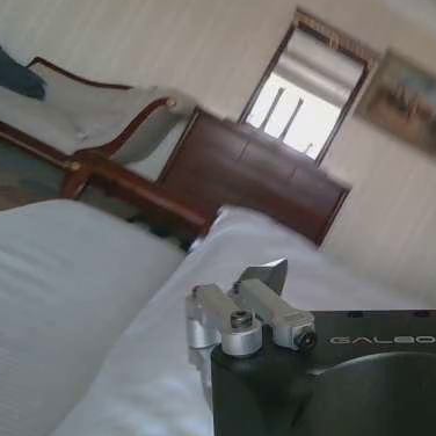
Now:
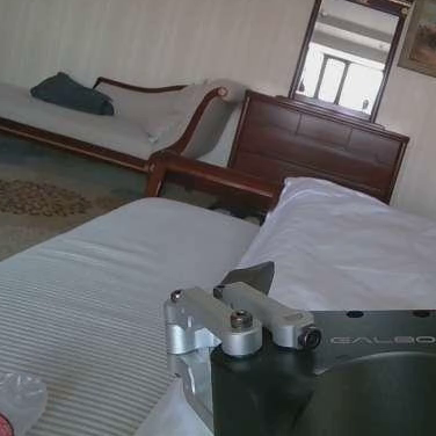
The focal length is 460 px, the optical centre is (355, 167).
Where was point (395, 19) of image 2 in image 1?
[359, 71]
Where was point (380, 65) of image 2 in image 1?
[335, 111]
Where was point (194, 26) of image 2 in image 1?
[155, 29]
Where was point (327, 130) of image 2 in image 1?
[270, 164]
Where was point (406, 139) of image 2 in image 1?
[347, 189]
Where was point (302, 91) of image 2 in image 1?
[250, 119]
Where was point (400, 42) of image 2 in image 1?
[359, 94]
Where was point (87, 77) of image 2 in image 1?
[23, 53]
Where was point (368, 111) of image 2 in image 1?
[312, 154]
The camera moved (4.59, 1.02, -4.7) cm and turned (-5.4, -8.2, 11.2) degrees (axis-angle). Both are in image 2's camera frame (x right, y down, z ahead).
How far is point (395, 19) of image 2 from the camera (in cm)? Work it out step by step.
In image 1: (359, 71)
Lens distortion: small
Without the rotation = (359, 71) rotated by (5.4, 8.2, -11.2) degrees = (402, 18)
Shift in x = 402 - 395 = 7 px, too small to triangulate
Depth ≈ 348.5 cm
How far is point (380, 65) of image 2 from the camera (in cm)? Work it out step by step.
In image 1: (335, 111)
Lens distortion: small
Without the rotation = (335, 111) rotated by (5.4, 8.2, -11.2) degrees = (386, 65)
Shift in x = 386 - 380 = 6 px, too small to triangulate
Depth ≈ 352.2 cm
